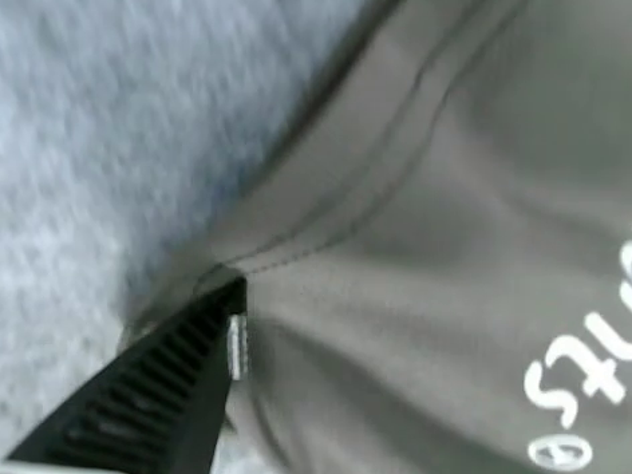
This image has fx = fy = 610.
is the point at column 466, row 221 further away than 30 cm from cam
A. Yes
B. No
B
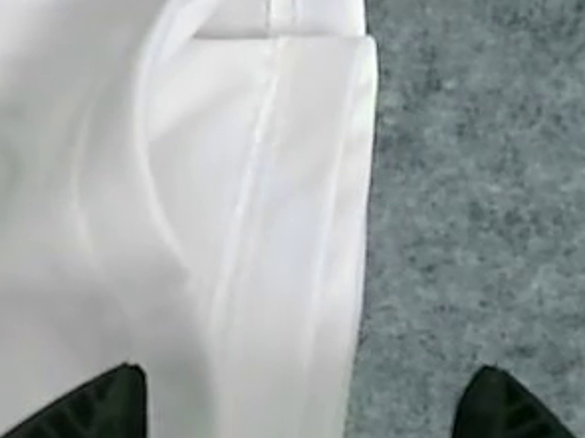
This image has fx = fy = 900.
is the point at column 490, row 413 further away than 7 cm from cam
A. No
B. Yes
B
